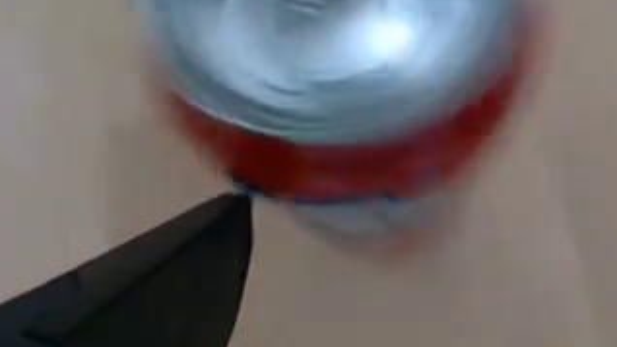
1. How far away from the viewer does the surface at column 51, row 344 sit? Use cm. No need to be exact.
The camera is separated from the surface at column 51, row 344 by 6 centimeters.
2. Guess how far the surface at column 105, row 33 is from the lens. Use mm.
The distance between the lens and the surface at column 105, row 33 is 229 millimeters.
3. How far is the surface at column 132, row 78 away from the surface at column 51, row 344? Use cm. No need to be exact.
As the crow flies, the surface at column 132, row 78 to the surface at column 51, row 344 is 17 centimeters.
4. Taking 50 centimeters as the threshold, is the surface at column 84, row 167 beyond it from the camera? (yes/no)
no
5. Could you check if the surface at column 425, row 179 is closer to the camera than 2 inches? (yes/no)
no
